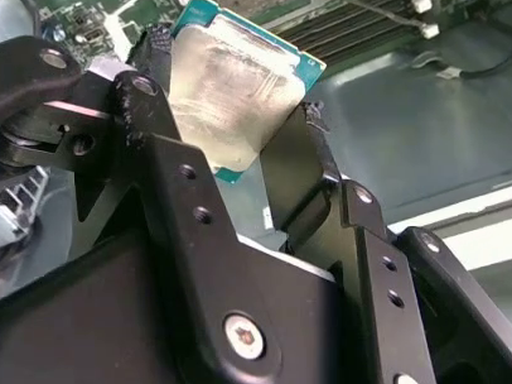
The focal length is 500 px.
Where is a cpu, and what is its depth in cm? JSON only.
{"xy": [233, 95], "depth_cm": 14.7}
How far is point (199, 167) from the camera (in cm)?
9.0
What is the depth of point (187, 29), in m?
0.136
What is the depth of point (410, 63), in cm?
33.3
